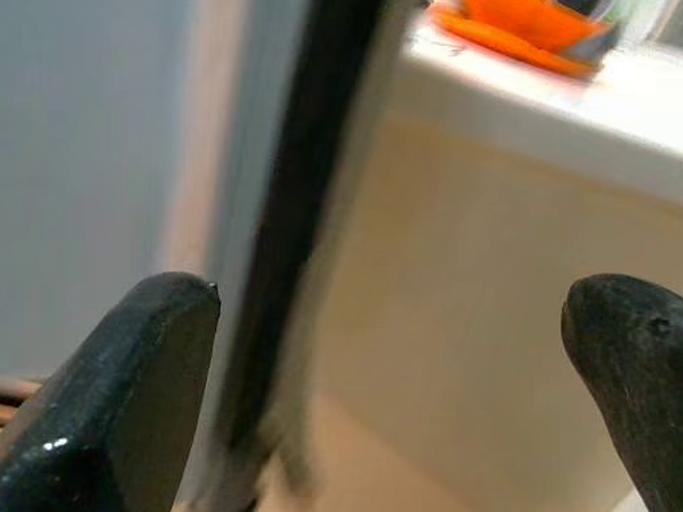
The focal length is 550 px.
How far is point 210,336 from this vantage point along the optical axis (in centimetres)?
9.7

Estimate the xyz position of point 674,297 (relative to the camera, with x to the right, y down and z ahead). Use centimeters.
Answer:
(4.9, 0.6, 7.8)

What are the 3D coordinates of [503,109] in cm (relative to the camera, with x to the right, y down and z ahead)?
(11.8, -10.7, 39.1)

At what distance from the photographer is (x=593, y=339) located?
0.089m

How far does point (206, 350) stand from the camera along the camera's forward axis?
9.4cm

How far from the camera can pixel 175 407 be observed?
79mm

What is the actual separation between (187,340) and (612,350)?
6.5 centimetres

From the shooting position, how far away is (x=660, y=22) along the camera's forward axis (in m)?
0.852

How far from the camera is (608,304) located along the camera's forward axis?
0.277 ft

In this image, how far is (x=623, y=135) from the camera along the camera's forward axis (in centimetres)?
39.7

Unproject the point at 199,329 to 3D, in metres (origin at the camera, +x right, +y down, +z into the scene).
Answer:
(-0.023, 0.012, 0.088)

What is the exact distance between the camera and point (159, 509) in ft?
0.247

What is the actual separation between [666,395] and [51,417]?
7.5cm

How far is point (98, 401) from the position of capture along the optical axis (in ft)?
0.202
